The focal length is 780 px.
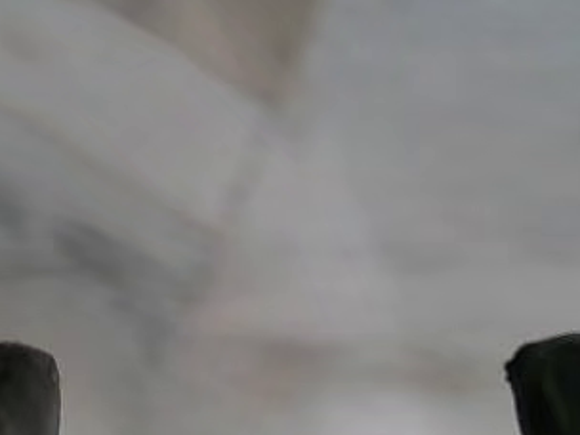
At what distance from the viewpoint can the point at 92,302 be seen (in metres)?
0.619

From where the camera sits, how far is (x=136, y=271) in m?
0.622

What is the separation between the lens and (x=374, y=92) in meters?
0.647

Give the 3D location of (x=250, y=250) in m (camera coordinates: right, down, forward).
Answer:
(-0.033, 0.027, 0.629)

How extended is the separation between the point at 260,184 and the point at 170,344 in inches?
5.91

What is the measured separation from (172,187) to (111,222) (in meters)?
0.058

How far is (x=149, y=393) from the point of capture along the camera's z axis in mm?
613

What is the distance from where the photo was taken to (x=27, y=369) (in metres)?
0.087

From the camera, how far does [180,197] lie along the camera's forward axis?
62.9 centimetres

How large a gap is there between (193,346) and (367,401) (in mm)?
146

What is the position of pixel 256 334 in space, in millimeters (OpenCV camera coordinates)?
(-28, 95, 623)

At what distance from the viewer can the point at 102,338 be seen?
0.616 meters

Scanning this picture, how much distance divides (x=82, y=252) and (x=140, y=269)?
0.051m

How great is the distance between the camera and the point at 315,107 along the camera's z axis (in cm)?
64.3

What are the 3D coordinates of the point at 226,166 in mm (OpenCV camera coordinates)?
(-54, -41, 634)

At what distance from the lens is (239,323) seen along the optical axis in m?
0.624

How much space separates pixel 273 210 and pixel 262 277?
0.055 m
